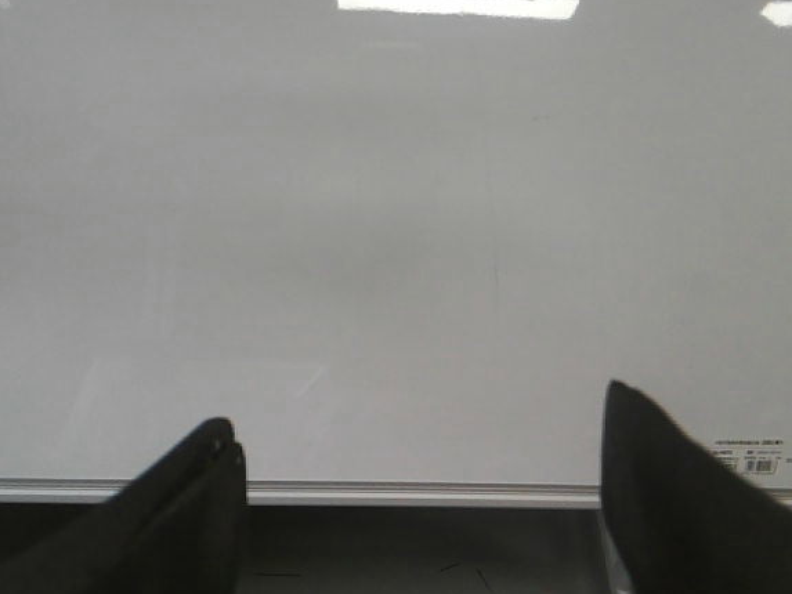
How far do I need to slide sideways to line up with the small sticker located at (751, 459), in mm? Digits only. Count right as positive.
+222
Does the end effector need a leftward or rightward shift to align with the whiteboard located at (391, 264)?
left
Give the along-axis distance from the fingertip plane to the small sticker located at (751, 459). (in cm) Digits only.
29.4
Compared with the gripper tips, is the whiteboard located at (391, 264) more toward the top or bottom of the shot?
top
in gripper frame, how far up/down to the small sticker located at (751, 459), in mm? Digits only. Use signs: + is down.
+208
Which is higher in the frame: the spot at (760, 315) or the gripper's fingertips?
the spot at (760, 315)
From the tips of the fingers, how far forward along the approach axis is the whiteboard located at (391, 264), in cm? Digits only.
28.9
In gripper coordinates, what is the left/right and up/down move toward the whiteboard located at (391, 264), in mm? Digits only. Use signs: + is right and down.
[-19, +67]
